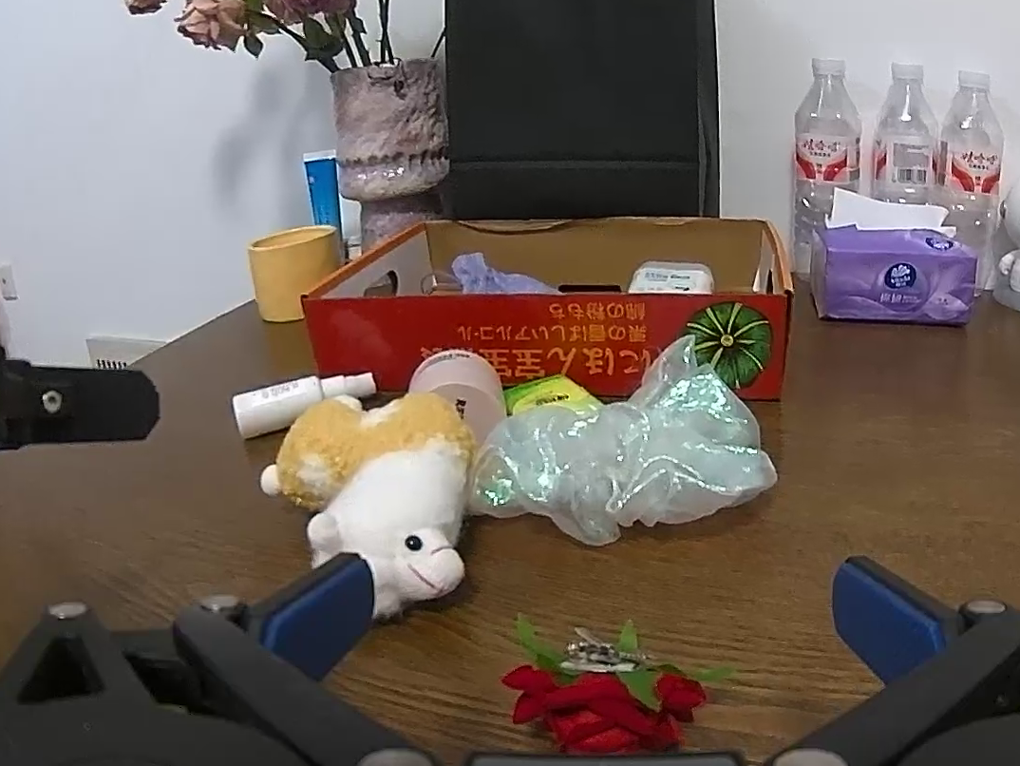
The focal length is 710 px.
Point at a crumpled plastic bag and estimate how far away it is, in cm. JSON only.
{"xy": [625, 460], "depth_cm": 30.3}
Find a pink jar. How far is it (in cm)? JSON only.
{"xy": [459, 384], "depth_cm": 35.7}
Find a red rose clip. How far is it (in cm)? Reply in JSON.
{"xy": [601, 702], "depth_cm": 19.5}
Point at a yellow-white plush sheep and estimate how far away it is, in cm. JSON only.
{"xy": [387, 488], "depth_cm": 28.1}
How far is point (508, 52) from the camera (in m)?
0.61
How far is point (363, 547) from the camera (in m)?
0.26
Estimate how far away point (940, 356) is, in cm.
50.4
